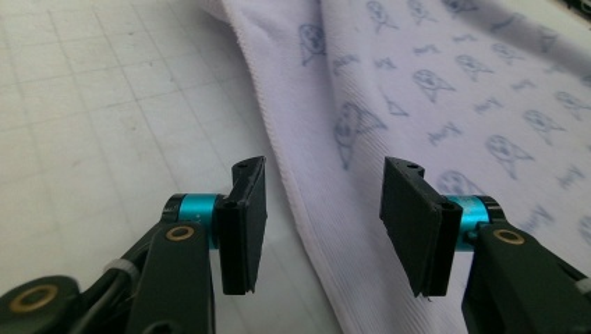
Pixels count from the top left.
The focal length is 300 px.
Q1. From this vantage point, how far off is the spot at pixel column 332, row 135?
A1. 12.6 centimetres

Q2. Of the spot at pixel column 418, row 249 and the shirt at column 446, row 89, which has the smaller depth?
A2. the spot at pixel column 418, row 249

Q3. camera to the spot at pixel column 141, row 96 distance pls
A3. 13.8 centimetres

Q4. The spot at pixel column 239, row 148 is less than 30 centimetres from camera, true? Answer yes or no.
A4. yes

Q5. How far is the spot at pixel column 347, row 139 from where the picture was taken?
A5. 12.4 centimetres

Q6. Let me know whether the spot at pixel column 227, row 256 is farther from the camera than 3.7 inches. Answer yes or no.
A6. no

